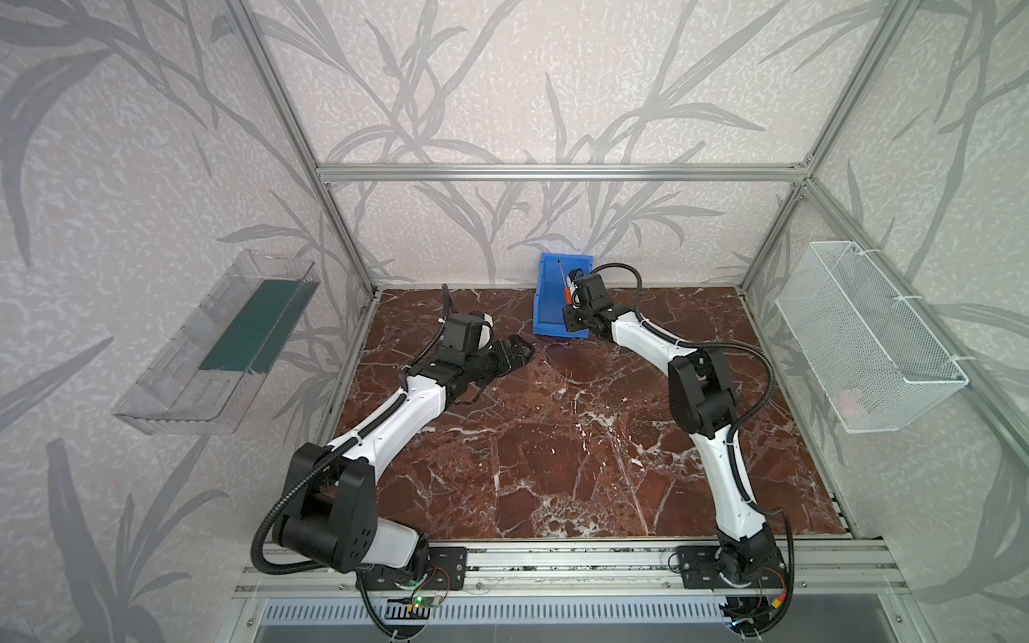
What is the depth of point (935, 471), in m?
0.687
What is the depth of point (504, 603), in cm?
71.9
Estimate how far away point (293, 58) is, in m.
0.788
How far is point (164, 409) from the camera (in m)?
0.602
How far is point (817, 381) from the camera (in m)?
0.798
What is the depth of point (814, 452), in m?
0.952
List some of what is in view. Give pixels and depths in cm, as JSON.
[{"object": "white wire mesh basket", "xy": [890, 379], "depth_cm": 62.3}, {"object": "horizontal aluminium frame bar", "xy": [325, 172], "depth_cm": 95.5}]
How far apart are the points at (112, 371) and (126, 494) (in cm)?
17.5
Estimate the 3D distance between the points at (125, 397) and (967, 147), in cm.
131.3
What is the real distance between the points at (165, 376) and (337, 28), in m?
0.686
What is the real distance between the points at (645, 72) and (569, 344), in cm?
65.9
